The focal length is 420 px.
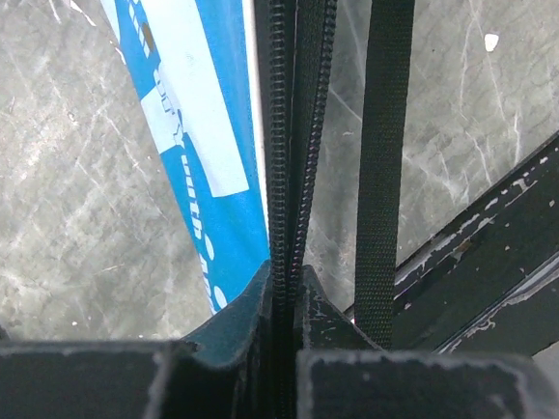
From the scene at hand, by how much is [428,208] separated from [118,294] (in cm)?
21.3

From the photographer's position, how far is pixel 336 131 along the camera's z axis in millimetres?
259

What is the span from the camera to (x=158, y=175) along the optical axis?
0.27 meters

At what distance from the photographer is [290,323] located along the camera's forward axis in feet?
0.33

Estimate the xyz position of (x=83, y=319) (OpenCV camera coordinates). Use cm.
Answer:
(-13.1, 7.4, 28.7)

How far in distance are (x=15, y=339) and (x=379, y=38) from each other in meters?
0.30

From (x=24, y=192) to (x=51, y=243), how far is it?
0.117 feet

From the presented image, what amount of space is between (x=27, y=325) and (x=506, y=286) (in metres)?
0.33

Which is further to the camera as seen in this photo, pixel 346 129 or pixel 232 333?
pixel 346 129

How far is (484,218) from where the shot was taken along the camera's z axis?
0.27m

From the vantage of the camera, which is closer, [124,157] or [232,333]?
[232,333]

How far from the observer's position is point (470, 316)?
28.0cm

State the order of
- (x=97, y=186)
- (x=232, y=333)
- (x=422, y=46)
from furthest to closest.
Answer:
(x=97, y=186)
(x=422, y=46)
(x=232, y=333)

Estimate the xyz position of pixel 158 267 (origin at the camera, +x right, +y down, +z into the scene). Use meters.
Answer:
(-0.079, 0.039, 0.279)

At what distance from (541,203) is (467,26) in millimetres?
124

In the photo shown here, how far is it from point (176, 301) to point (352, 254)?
0.12 m

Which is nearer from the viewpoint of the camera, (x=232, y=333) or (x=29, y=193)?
(x=232, y=333)

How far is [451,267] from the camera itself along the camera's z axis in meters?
0.28

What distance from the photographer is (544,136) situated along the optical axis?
0.843 feet

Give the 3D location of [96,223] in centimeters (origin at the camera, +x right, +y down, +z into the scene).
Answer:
(-11.6, 0.9, 27.4)

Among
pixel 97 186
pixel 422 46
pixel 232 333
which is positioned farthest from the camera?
pixel 97 186

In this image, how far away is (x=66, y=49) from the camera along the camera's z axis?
254 millimetres

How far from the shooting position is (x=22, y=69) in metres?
0.26
